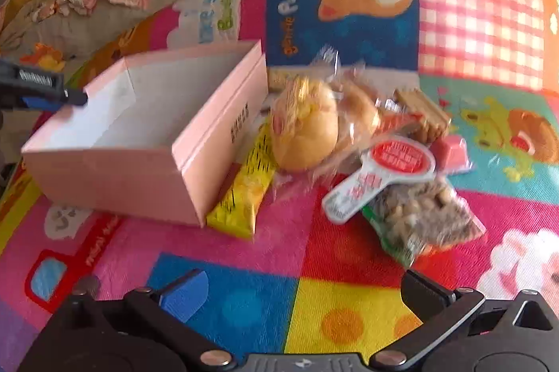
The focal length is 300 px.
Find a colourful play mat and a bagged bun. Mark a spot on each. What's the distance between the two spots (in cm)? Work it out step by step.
Colourful play mat: at (339, 282), depth: about 17.4 cm
Bagged bun: at (307, 128), depth: about 19.3 cm
Offset across the image: about 10.0 cm
Depth offset = 19.3 - 17.4 = 1.9 cm
Straight-line distance = sqrt(offset across the image^2 + depth offset^2) = sqrt(10.0^2 + 1.9^2) = 10.2 cm
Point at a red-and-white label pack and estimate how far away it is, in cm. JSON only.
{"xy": [379, 175], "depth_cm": 20.9}
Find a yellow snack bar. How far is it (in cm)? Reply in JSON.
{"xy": [244, 187], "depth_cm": 20.2}
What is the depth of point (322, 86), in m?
0.202
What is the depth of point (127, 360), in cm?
4.9
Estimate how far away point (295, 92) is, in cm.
19.8
